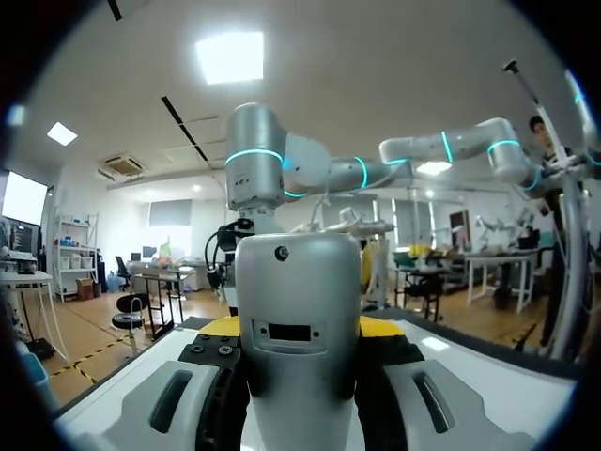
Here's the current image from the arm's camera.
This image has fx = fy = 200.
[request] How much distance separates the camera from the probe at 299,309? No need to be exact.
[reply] 7 centimetres
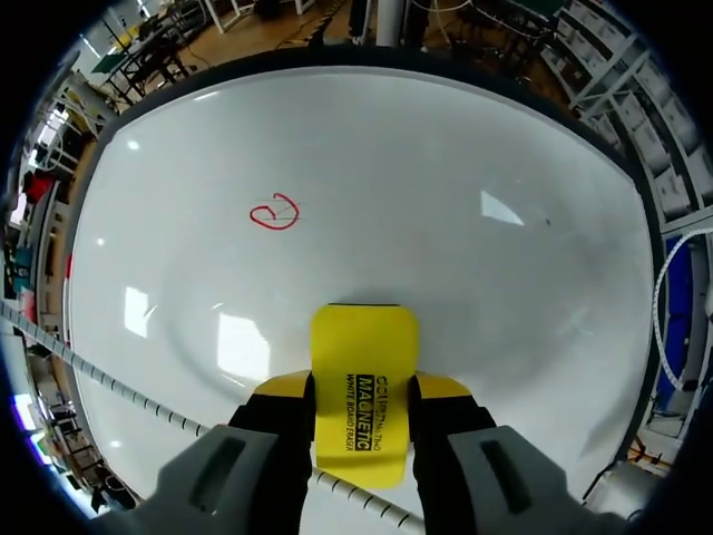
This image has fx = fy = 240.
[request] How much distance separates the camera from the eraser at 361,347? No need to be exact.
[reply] 10 centimetres
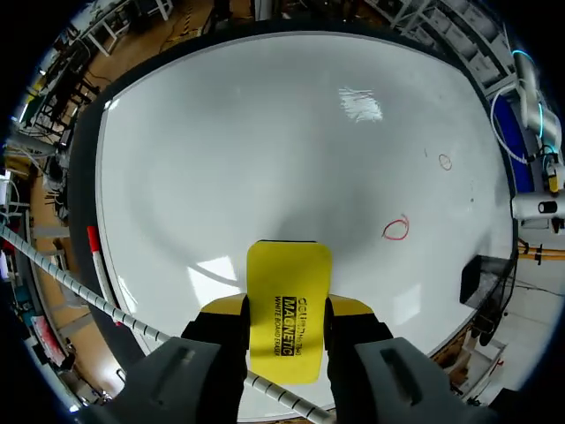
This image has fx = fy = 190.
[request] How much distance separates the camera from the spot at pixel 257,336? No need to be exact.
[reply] 9 centimetres
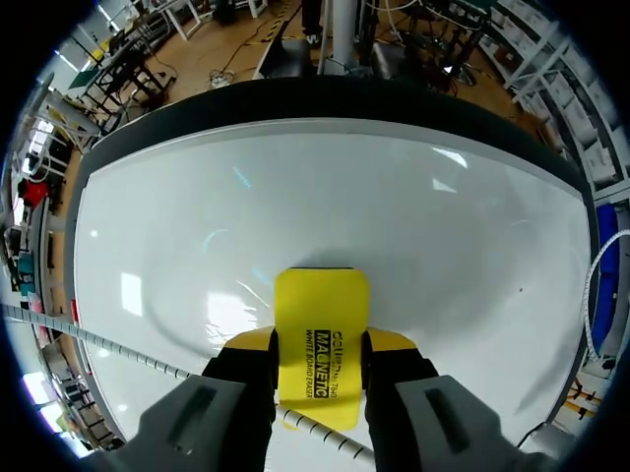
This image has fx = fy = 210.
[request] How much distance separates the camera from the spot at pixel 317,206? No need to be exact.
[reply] 14 centimetres
